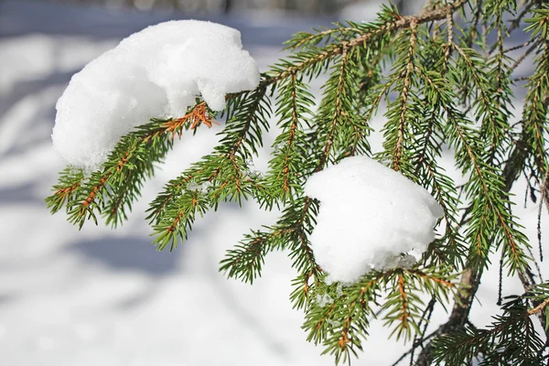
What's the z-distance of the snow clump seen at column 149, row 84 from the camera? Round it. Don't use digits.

Fifty centimetres

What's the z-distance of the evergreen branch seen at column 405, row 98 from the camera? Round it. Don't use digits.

Fifty centimetres

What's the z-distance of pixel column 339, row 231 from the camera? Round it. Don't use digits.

Forty-one centimetres

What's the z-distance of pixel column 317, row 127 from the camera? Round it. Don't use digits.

Fifty-four centimetres

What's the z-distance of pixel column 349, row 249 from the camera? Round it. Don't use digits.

Forty centimetres

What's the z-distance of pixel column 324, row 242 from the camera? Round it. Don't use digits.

Forty-one centimetres

